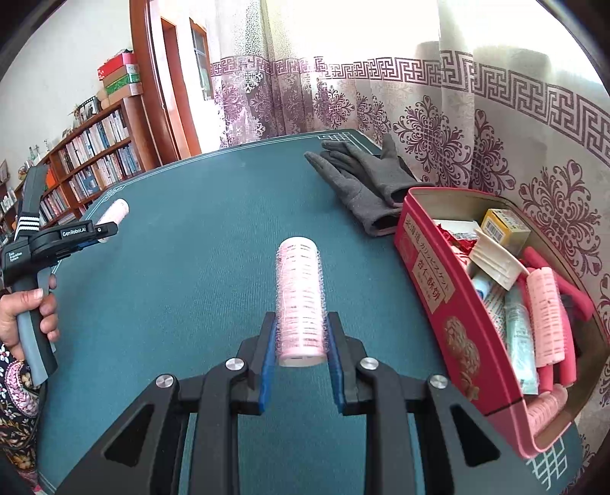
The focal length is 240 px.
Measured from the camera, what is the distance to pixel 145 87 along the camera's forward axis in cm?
92.4

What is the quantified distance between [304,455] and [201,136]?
2.972m

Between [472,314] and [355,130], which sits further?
[355,130]

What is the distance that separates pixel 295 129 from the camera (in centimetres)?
59.6

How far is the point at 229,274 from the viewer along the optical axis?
23.7 centimetres

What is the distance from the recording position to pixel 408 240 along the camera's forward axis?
0.196 m

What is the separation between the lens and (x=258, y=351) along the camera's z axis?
8.4 cm

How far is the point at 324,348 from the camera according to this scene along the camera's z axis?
0.326 feet

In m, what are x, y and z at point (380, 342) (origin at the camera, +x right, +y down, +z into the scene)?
(0.062, 0.064, 0.166)

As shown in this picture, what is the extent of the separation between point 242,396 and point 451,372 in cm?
14.2

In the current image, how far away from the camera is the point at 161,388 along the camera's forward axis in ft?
0.190

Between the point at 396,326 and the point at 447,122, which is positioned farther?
the point at 447,122

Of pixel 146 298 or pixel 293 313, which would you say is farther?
pixel 146 298

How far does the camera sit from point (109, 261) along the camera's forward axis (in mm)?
282

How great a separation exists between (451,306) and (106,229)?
14.41 inches

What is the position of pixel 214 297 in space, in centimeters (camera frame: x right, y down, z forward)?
(-8.4, 3.8, 21.7)

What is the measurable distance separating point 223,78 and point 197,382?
662 mm

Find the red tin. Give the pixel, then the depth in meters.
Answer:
[439,274], 0.149 meters
